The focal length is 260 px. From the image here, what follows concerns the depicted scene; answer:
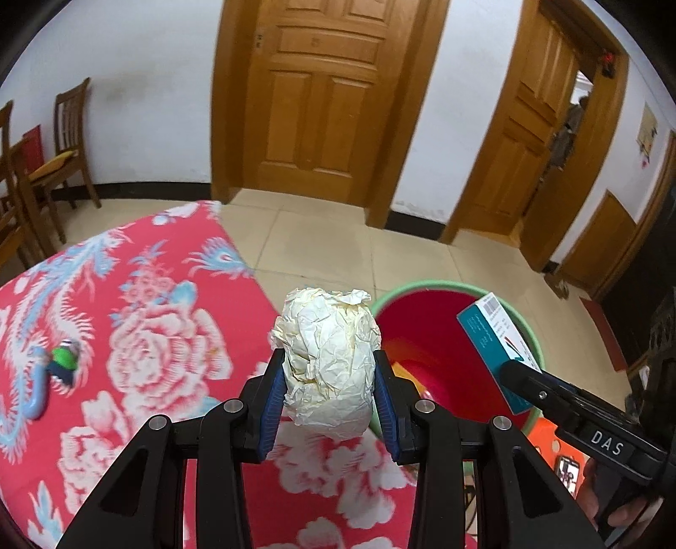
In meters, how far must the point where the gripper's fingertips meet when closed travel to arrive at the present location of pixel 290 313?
0.04

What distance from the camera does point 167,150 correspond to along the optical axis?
42.74 inches

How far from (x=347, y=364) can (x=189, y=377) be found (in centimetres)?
14.3

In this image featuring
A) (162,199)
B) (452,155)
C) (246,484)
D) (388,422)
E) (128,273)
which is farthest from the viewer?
(162,199)

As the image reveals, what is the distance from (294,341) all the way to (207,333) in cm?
13.4

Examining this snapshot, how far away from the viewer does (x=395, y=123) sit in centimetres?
103.4

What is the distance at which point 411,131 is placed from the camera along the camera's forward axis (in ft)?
3.29

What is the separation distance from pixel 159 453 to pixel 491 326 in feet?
0.60

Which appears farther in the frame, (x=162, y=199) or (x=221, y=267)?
(x=162, y=199)

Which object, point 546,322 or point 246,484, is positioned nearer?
point 246,484

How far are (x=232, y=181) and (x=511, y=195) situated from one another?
6.207 ft

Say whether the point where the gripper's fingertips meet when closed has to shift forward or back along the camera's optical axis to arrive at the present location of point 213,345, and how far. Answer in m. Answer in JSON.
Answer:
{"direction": "forward", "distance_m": 0.066}

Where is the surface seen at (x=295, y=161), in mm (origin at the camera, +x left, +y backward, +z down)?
(206, -1356, -731)

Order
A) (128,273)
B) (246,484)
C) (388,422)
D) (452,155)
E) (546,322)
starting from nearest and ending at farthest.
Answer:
(388,422) < (246,484) < (128,273) < (452,155) < (546,322)

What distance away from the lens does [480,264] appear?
138.6 centimetres

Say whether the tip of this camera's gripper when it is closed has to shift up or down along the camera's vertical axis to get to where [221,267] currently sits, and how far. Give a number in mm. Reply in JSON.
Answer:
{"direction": "up", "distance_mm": 58}

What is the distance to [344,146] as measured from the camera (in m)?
1.28

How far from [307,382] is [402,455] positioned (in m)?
0.05

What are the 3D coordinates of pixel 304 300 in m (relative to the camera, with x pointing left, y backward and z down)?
(0.012, -0.111, 0.005)

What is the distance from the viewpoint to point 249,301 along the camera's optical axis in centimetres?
23.5

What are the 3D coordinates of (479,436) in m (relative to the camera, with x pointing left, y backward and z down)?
(-0.046, -0.063, 0.046)

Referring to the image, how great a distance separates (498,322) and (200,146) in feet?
4.80

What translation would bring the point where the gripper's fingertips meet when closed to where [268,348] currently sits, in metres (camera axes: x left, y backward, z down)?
(0.052, -0.075, 0.014)

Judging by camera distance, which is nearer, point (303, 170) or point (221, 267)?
point (221, 267)

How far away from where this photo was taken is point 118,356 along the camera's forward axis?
0.537ft

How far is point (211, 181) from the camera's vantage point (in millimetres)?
1224

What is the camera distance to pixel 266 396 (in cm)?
8.3
